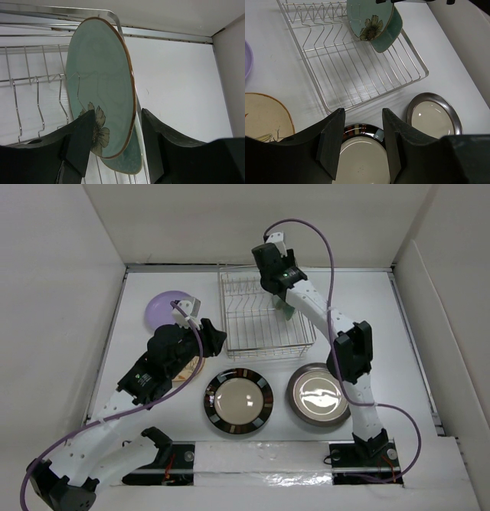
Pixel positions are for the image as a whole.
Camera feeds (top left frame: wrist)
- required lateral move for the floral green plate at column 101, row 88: left
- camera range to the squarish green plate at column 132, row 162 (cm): 19
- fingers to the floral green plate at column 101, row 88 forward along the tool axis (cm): 5
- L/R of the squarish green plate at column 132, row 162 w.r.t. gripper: right
